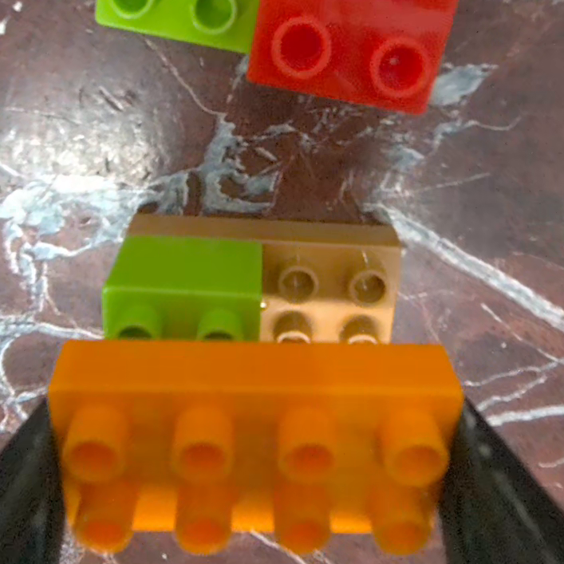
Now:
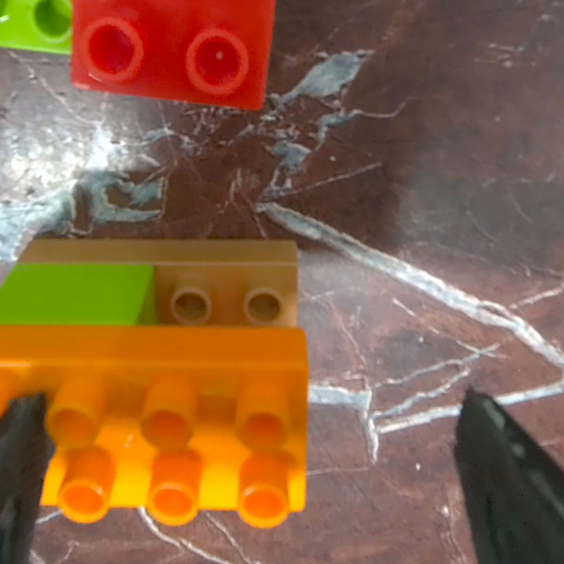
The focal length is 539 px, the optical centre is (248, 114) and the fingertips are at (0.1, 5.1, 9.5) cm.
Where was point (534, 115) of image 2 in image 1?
out of view
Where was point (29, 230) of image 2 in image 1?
[139, 214]
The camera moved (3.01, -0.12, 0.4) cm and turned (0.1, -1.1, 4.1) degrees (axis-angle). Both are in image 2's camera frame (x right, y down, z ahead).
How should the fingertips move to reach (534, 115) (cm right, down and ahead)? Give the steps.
Match in image 1: out of view, so can't triangulate
Depth by eye ≈ 11.8 cm
Right of the camera = (x - centre x) * depth / focal length = (534 - 248) * 11.8 / 539 = 6.3 cm
Down from the camera = (y - centre y) * depth / focal length = (115 - 114) * 11.8 / 539 = 0.0 cm
From the fingertips = (right, down, depth) - fingertips = (6.3, 0.0, 11.8) - (0.1, 5.1, 9.5) = (6.2, -5.1, 2.3) cm
Between the fingers? no
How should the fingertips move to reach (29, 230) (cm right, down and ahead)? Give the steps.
Match in image 1: (139, 214)
Lens distortion: small
Corrected for the turn = (139, 214) rotated by (-0.1, 1.1, -4.1) degrees = (157, 222)
Disparity in x = 157 - 29 = 128 px
Pixels from centre = 157 - 248 = -91 px
Depth = (focal length * move right - pixels from centre * move ahead) / disparity = (539 * 3.01 - (-91) * 0.4) / 128 = (1622.39 - (-36.4)) / 128 = 1658.79 / 128 = 13.0 cm
Right of the camera ≈ -5.3 cm
Down from the camera ≈ 2.6 cm
From the fingertips = (right, down, depth) - fingertips = (-5.3, 2.6, 13.0) - (0.1, 5.1, 9.5) = (-5.4, -2.5, 3.5) cm
Between the fingers? no
